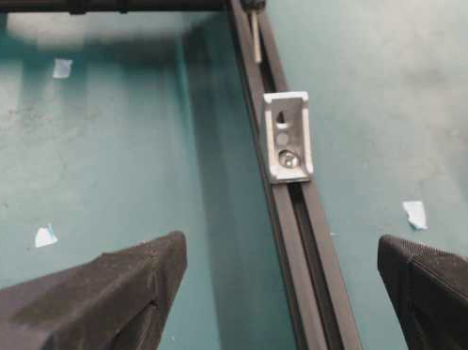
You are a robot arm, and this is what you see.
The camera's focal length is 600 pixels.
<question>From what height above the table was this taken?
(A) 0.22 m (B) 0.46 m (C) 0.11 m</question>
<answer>(A) 0.22 m</answer>
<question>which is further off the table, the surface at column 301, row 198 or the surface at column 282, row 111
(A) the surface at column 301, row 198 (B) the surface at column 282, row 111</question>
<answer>(B) the surface at column 282, row 111</answer>
